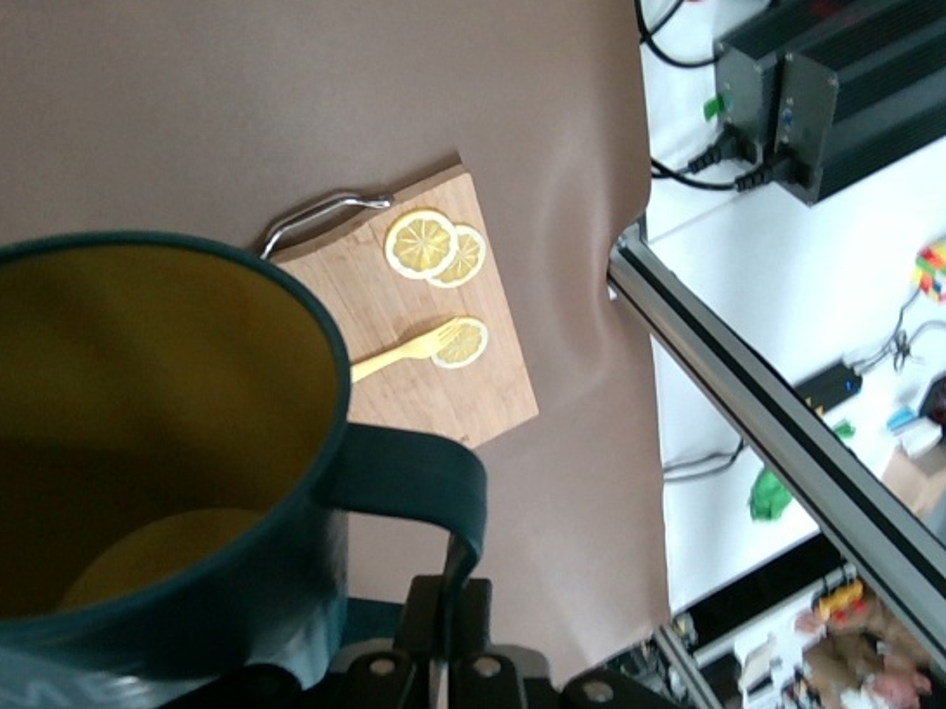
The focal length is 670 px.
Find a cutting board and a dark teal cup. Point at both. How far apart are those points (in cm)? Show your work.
Cutting board: pixel (470, 404), depth ~ 69.6 cm
Dark teal cup: pixel (149, 456), depth ~ 16.1 cm
Difference in the image plane ~ 6.0 cm
Depth difference = 69.6 - 16.1 = 53.5 cm
Total distance = sqrt(difference in the image plane**2 + depth difference**2) = sqrt(6.0**2 + 53.5**2) = 53.8 cm
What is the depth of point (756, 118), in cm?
55.6
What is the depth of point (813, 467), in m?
0.472
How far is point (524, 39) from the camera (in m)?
0.467
